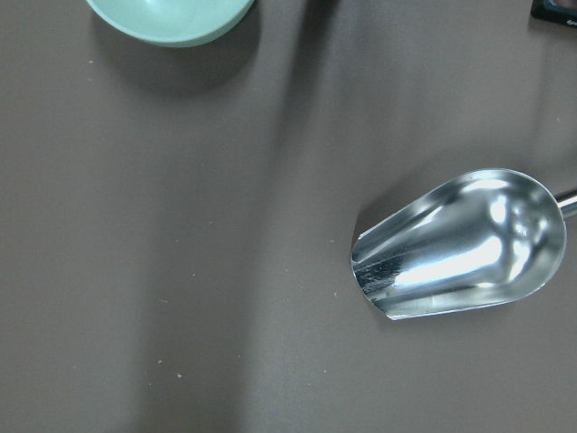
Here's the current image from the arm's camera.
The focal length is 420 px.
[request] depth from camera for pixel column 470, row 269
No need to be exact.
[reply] 317 mm
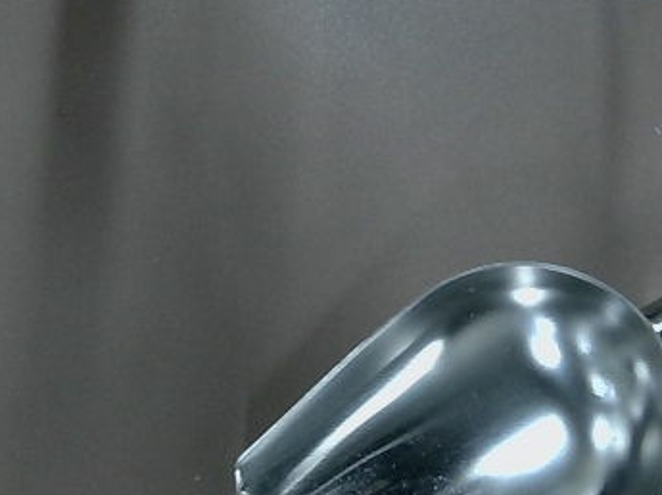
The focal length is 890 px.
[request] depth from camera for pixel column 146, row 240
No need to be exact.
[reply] 314 mm
